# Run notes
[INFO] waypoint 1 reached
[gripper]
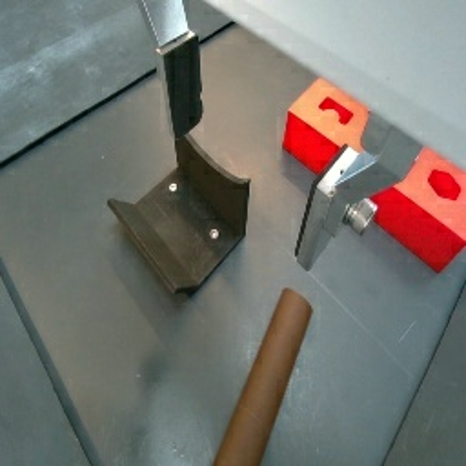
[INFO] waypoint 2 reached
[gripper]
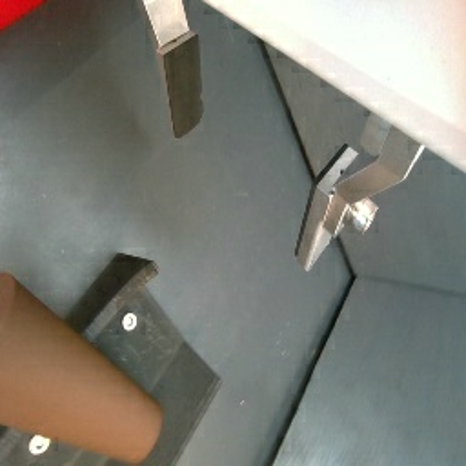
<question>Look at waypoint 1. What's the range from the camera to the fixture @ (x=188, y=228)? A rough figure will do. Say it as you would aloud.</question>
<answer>Three hundred forty millimetres.</answer>
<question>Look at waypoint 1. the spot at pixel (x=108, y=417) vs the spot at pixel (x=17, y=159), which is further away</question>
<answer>The spot at pixel (x=17, y=159).</answer>
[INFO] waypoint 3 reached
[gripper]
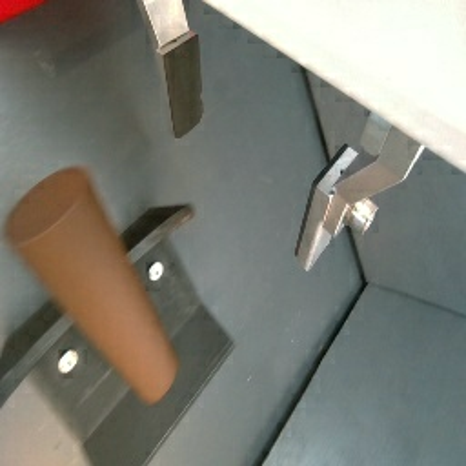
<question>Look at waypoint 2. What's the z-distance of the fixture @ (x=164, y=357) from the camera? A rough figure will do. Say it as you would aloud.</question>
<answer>Two hundred twenty-nine millimetres.</answer>
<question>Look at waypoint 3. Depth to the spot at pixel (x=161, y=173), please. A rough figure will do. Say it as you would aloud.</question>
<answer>Two hundred thirty-seven millimetres.</answer>
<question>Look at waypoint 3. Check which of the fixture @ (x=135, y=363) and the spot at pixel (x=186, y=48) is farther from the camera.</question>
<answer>The fixture @ (x=135, y=363).</answer>
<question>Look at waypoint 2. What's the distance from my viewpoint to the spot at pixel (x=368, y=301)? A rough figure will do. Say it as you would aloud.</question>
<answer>Three hundred sixty-five millimetres.</answer>
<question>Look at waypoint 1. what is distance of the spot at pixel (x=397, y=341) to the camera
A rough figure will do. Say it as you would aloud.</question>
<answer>Two hundred ninety-one millimetres.</answer>
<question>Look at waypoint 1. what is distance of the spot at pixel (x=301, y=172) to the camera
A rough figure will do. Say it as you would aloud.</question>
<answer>Three hundred ninety-three millimetres.</answer>
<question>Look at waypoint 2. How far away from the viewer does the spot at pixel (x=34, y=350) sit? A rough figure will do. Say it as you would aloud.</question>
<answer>One hundred millimetres.</answer>
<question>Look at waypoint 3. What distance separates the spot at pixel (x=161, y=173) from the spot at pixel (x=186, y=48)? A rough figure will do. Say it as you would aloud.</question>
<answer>One hundred twenty-two millimetres.</answer>
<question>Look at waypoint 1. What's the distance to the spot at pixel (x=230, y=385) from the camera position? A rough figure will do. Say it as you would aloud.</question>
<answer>Two hundred seventy-two millimetres.</answer>
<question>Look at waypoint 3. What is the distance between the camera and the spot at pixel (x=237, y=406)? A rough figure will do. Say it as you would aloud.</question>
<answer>Two hundred eighty-five millimetres.</answer>
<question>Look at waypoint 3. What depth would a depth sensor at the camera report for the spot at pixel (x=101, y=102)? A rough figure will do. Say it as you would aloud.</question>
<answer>Two hundred ten millimetres.</answer>
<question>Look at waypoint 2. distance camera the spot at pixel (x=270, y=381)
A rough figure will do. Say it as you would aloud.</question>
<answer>Three hundred three millimetres.</answer>
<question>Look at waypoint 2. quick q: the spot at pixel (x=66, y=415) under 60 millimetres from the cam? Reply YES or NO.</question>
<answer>NO.</answer>
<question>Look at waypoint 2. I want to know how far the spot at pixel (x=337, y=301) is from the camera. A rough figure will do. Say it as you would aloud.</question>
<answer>Three hundred seventy-one millimetres.</answer>
